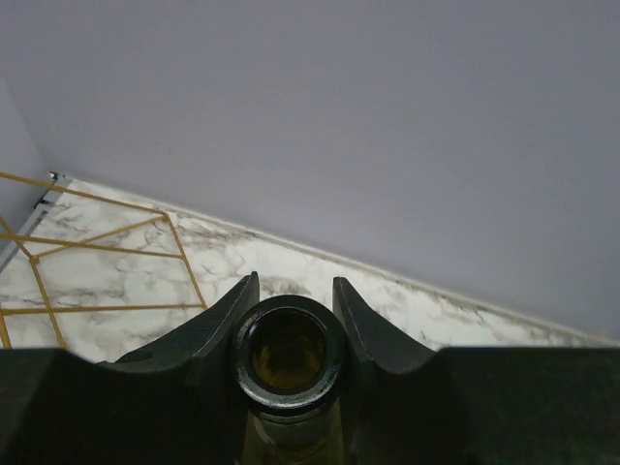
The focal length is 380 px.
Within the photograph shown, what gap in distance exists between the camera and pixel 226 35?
1.315 ft

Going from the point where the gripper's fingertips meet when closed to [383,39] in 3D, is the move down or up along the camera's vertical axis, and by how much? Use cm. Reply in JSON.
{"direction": "up", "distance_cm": 21.5}

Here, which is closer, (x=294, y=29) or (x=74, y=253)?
(x=294, y=29)

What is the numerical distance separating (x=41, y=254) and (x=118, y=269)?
108 millimetres

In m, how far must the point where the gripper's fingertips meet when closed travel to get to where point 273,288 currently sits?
0.487

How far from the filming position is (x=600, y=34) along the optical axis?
337 millimetres

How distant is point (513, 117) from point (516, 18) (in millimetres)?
108

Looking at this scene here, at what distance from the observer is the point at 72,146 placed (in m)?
0.588

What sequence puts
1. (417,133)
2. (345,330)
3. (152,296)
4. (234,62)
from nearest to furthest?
(345,330) < (234,62) < (417,133) < (152,296)

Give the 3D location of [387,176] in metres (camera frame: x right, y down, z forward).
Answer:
(0.101, -0.083, 0.523)

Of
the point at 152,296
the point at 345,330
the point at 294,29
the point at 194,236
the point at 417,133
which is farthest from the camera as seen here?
the point at 194,236

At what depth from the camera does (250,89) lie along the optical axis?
0.451 meters

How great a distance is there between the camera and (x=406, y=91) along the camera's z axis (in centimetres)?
41.5

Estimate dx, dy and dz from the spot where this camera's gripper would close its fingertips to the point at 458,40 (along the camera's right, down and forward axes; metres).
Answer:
(0.147, -0.209, 0.213)

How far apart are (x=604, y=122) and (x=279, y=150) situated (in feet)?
1.236

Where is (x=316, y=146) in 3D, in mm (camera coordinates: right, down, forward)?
(4, -120, 504)

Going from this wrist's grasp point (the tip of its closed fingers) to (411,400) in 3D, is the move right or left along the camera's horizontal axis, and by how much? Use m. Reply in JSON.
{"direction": "right", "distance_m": 0.019}

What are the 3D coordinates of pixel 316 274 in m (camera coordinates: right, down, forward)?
(0.005, 0.065, 0.663)

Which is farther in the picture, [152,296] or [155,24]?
[152,296]

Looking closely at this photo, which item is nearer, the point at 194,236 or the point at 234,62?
the point at 234,62

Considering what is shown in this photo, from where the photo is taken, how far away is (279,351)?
104 mm

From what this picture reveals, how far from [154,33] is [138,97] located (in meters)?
0.103

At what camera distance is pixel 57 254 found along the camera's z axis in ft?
1.843

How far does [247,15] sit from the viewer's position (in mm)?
379

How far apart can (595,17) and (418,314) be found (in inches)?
18.97

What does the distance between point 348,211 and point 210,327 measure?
516 mm

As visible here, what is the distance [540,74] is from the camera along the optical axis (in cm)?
37.4
